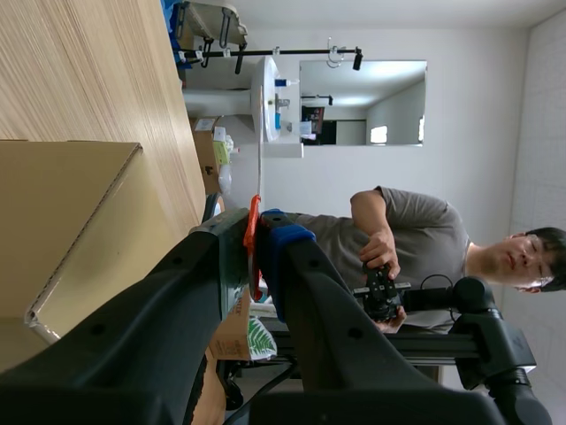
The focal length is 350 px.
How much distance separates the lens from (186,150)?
552 millimetres

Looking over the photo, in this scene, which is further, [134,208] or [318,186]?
[318,186]

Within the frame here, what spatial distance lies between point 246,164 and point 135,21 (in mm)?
2026

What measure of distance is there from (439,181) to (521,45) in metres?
1.047

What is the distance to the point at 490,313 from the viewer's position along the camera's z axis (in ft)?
2.917

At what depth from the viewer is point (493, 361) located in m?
0.807

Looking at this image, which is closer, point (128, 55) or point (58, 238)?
point (58, 238)

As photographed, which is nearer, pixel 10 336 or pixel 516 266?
pixel 10 336

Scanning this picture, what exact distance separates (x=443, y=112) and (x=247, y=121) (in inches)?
54.34

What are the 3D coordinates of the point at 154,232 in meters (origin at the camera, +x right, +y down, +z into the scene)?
(-0.073, 0.012, 0.187)

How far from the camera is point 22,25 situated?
0.730 ft

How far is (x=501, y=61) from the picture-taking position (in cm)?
233.3

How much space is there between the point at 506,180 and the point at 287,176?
5.185ft

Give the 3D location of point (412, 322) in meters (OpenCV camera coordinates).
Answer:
(0.363, 0.328, 1.004)

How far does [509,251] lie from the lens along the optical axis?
35.80 inches

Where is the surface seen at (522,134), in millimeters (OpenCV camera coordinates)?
(1620, -528, 2363)

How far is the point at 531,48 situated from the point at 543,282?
2118 mm

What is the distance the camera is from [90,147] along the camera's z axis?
0.167 meters

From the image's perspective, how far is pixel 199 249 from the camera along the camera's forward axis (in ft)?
0.308

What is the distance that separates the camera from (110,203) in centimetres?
14.4

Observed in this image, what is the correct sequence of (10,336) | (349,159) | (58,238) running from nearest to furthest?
1. (10,336)
2. (58,238)
3. (349,159)

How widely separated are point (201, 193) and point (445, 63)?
234.1cm

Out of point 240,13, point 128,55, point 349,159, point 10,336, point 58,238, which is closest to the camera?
point 10,336
